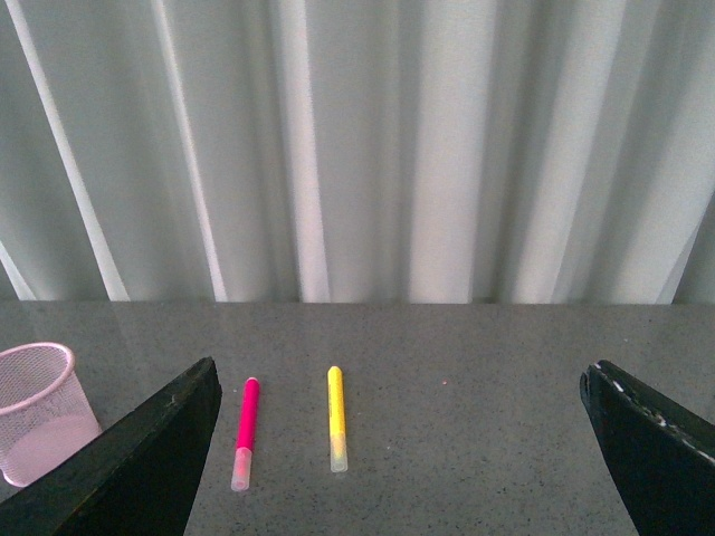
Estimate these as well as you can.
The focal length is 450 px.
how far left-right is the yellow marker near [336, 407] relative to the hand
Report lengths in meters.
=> 0.031 m left.
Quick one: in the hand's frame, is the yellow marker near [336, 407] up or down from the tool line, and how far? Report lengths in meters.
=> 0.283 m down.
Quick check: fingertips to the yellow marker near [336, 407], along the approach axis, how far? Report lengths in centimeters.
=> About 25.5 cm.
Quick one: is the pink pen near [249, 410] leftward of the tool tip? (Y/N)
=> Y.
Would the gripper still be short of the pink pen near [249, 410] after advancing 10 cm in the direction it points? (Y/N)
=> Y.
